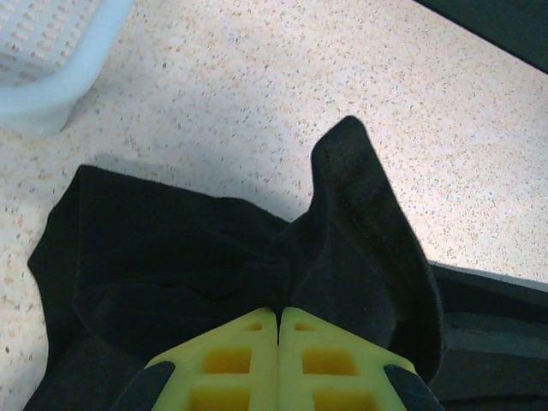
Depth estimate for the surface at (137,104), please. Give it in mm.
The range from the camera to the surface at (137,104) is 261 millimeters.

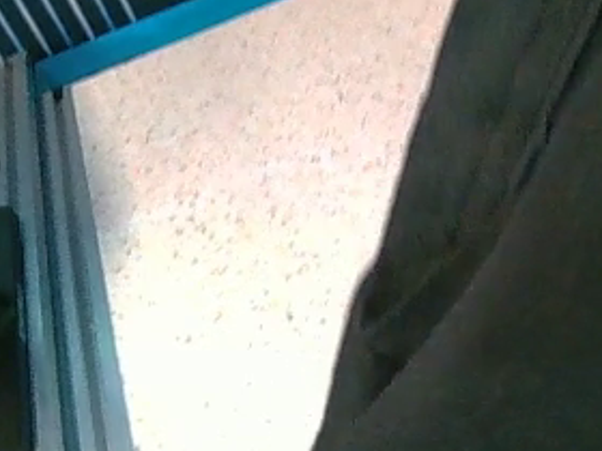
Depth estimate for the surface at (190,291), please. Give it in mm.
The range from the camera to the surface at (190,291) is 451 millimeters.

